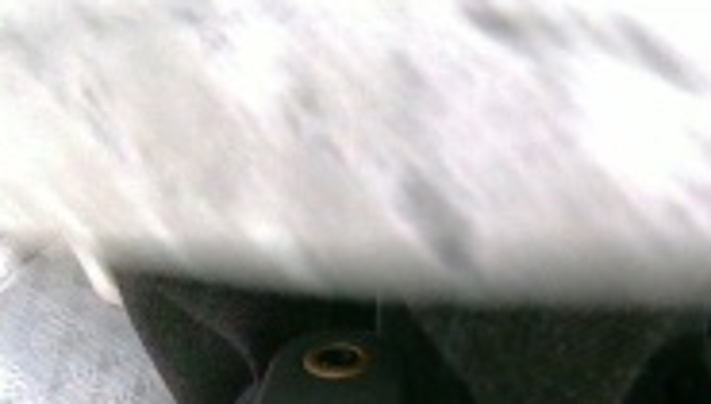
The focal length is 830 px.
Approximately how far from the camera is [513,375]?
8.3cm

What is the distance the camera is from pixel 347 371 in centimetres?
7.5

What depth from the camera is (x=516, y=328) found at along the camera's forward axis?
83 millimetres

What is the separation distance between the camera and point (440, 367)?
84 mm

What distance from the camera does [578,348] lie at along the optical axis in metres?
0.081
